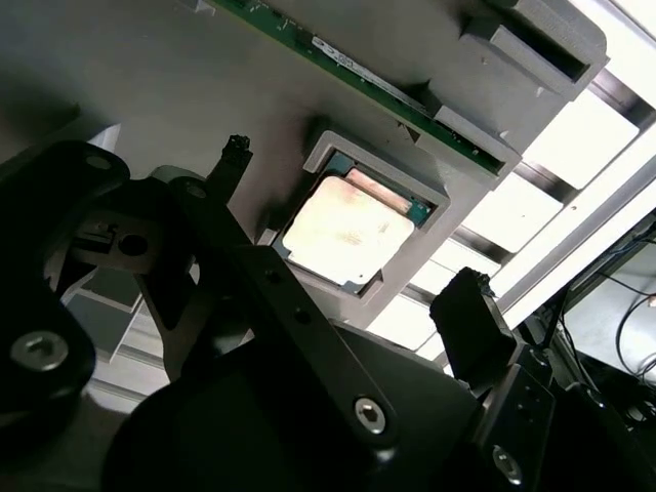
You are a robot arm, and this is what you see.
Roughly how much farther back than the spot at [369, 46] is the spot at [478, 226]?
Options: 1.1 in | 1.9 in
1.9 in
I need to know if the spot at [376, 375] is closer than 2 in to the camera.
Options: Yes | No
No
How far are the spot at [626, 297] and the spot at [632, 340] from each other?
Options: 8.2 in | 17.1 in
8.2 in
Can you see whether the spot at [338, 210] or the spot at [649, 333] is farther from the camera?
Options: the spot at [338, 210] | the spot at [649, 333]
the spot at [649, 333]
